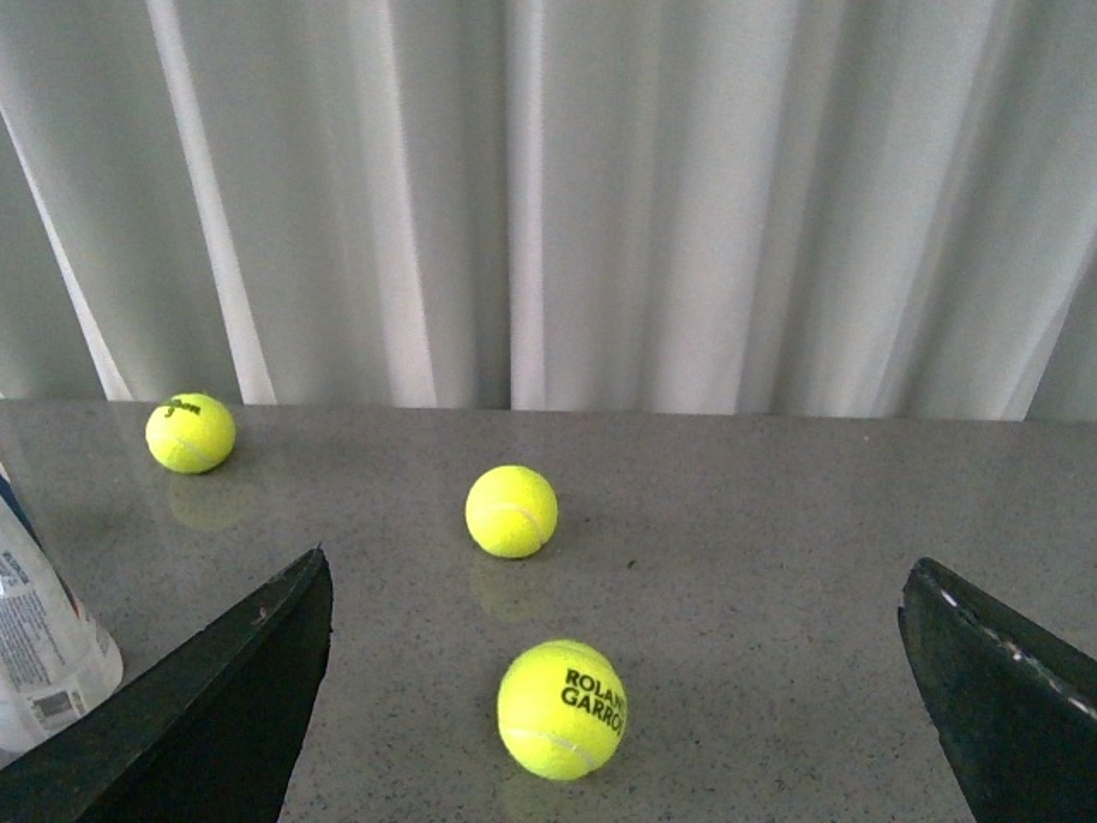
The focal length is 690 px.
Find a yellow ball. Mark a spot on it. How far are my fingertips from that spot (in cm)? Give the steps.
Where the fingertips would meet: pixel (602, 573), depth ≈ 10.0 cm
Yellow ball: pixel (561, 693), depth ≈ 33.3 cm
Forward = object depth - fingertip depth = 33.3 - 10.0 = 23.3 cm
Right of the fingertips ≈ -0.2 cm
Down from the fingertips ≈ 11.1 cm
Total distance = sqrt(forward^2 + right^2 + down^2) = sqrt(23.3^2 + (-0.2)^2 + 11.1^2) = 25.8 cm
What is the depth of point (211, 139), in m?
0.56
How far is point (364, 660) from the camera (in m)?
0.43
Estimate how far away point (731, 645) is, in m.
0.44
